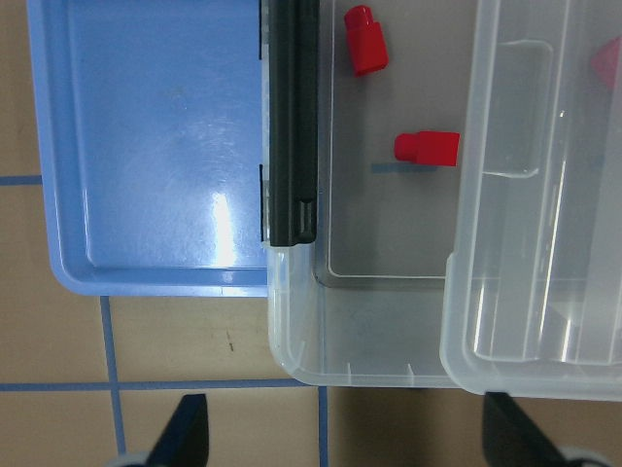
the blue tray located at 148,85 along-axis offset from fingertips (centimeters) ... 32
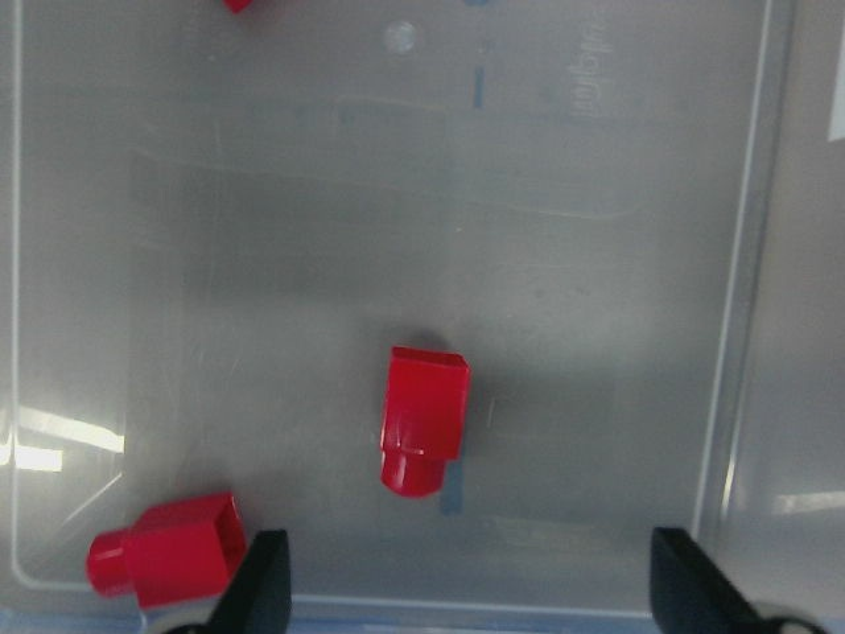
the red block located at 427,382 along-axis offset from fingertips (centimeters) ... 8
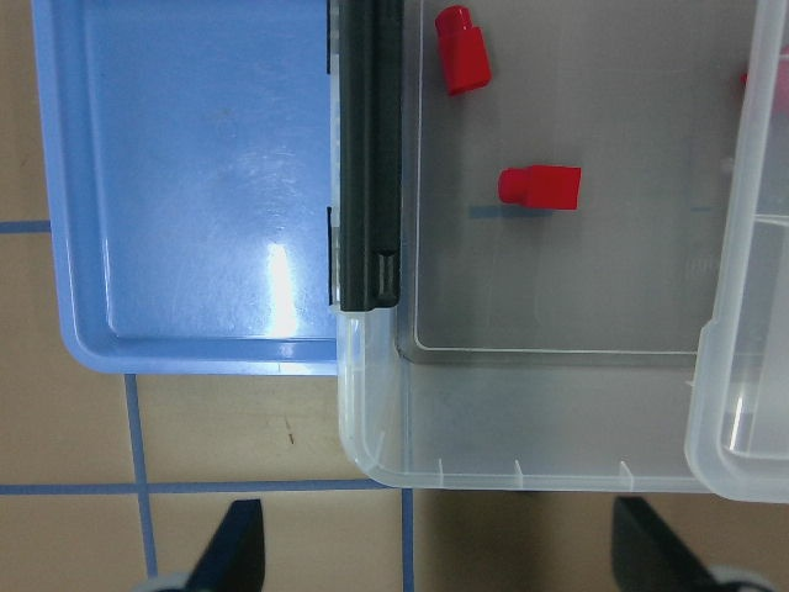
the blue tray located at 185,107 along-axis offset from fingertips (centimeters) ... 32
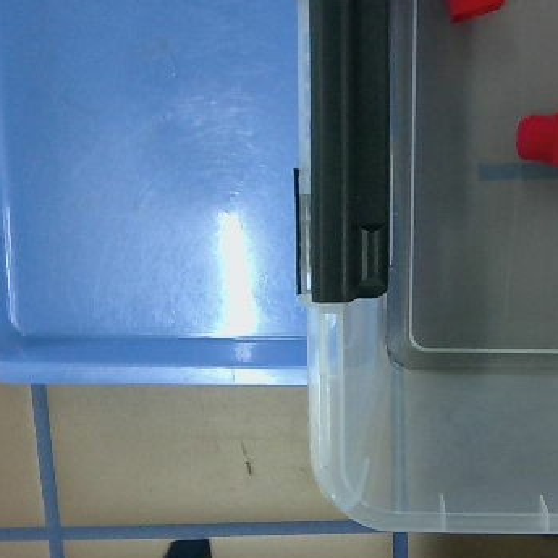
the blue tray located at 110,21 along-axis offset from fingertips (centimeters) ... 32
